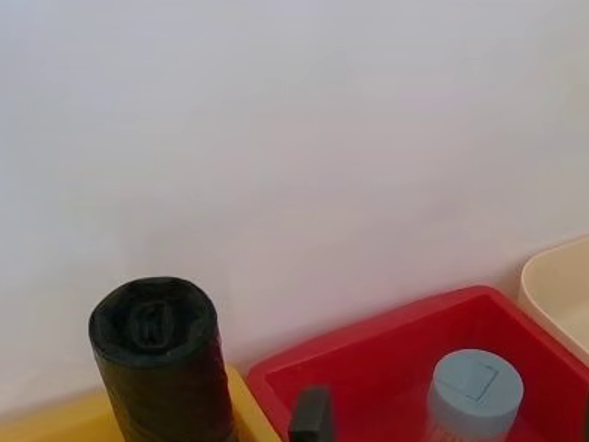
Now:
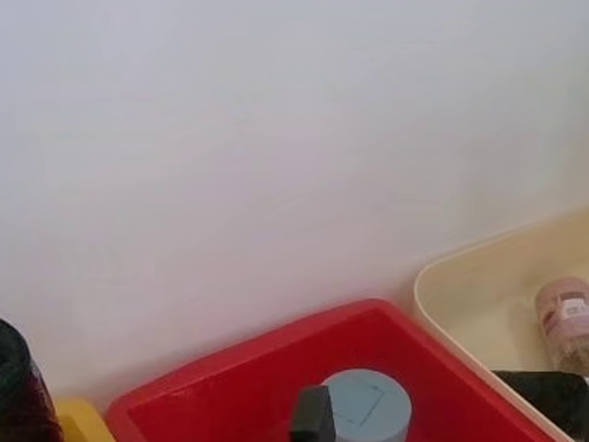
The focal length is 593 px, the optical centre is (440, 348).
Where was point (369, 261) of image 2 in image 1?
[480, 248]
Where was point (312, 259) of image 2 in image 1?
[430, 244]
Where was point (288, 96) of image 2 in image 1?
[426, 88]
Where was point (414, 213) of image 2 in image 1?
[526, 204]
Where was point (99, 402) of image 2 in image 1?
[242, 366]
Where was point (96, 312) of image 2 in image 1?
[245, 283]
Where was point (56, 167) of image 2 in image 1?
[229, 149]
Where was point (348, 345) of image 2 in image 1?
[456, 328]
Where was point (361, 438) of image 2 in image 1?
[477, 413]
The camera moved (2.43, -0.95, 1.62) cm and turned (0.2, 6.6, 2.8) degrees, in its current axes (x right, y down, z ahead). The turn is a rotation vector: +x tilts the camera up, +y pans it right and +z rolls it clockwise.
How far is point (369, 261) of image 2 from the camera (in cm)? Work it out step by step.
Same point in image 1: (480, 248)
Lens distortion: small
With the camera's turn undone = (480, 248) rotated by (-0.2, -6.6, -2.8) degrees = (407, 250)
Parallax in x = 407 - 369 = 38 px
Pixels from centre = 407 - 440 = -33 px
Depth = (focal length * move right - pixels from centre * move ahead) / parallax = (593 * 2.43 - (-33) * 1.62) / 38 = (1440.99 - (-53.46)) / 38 = 1494.45 / 38 = 39.3 cm
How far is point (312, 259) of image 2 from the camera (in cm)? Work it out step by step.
Same point in image 1: (430, 244)
Lens distortion: small
With the camera's turn undone = (430, 244) rotated by (-0.2, -6.6, -2.8) degrees = (356, 247)
Parallax in x = 356 - 312 = 44 px
Pixels from centre = 356 - 440 = -84 px
Depth = (focal length * move right - pixels from centre * move ahead) / parallax = (593 * 2.43 - (-84) * 1.62) / 44 = (1440.99 - (-136.08)) / 44 = 1577.07 / 44 = 35.8 cm
